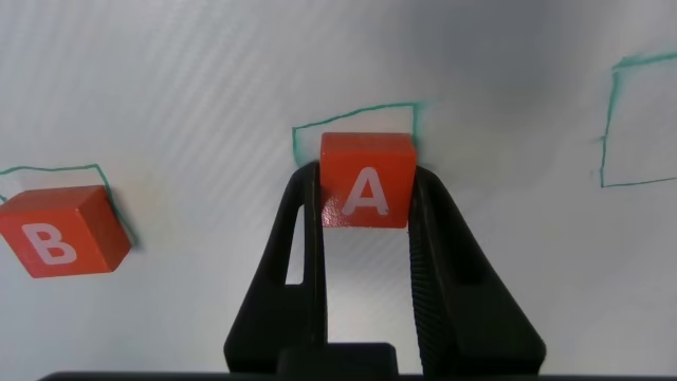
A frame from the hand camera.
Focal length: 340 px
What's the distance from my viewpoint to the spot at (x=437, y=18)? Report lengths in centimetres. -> 10.1 centimetres
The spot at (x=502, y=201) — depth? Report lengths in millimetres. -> 133 millimetres
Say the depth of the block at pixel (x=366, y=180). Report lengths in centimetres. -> 11.0 centimetres
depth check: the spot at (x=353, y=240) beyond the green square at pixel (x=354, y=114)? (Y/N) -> Y
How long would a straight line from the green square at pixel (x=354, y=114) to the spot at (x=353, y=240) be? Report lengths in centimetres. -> 5.2 centimetres
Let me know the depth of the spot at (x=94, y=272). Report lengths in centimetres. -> 12.4 centimetres
